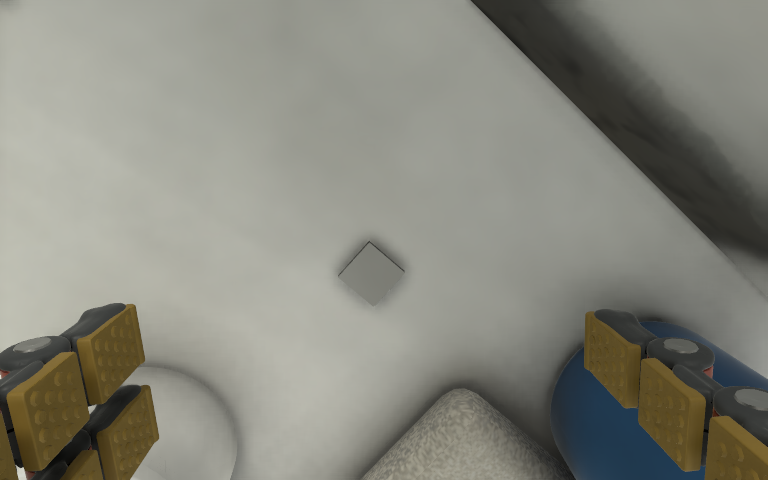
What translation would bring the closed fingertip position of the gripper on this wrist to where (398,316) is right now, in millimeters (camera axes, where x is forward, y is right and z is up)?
(119, 12, -5)

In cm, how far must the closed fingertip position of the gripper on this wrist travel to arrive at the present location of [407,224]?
11.8

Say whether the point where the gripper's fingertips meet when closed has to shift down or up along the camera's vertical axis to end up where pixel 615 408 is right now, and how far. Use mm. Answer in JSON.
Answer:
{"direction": "down", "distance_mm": 39}

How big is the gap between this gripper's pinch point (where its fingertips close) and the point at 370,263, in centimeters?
10.9

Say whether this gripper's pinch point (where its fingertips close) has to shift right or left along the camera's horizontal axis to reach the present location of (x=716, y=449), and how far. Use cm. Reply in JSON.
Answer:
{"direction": "right", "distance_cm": 6.9}

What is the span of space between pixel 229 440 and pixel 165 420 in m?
0.05

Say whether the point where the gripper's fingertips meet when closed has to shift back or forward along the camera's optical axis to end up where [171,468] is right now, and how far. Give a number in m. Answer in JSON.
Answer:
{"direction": "forward", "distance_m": 0.057}

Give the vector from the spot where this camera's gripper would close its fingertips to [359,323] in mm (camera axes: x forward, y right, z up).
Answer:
(119, -8, -9)

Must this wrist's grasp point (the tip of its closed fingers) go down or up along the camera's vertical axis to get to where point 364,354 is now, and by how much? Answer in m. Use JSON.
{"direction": "down", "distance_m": 0.026}

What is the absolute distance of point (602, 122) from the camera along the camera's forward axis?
1.191 feet

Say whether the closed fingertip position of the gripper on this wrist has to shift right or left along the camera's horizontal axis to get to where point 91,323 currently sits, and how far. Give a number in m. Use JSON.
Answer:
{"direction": "left", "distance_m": 0.071}

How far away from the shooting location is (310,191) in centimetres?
26.8

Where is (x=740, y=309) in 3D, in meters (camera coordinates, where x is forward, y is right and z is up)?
(0.291, 0.192, -0.037)

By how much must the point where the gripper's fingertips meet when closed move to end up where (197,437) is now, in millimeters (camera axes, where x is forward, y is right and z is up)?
(86, -82, -57)

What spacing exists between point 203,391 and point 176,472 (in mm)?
62

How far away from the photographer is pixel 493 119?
0.26 meters

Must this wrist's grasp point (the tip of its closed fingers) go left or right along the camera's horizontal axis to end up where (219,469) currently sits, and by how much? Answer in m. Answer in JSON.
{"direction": "left", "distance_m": 0.074}

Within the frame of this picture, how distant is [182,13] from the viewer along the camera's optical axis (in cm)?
24.8

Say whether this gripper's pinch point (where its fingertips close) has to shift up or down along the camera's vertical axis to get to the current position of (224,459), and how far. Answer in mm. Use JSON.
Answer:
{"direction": "down", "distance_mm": 74}

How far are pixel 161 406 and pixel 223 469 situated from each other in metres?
0.04
